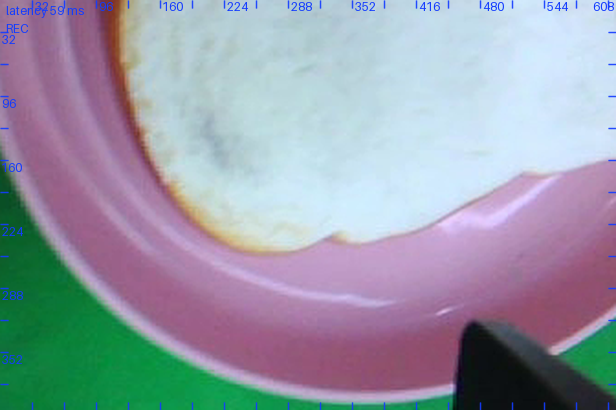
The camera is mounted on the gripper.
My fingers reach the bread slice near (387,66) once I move 5.2cm to the right, 1.4cm up and 11.3cm forward.
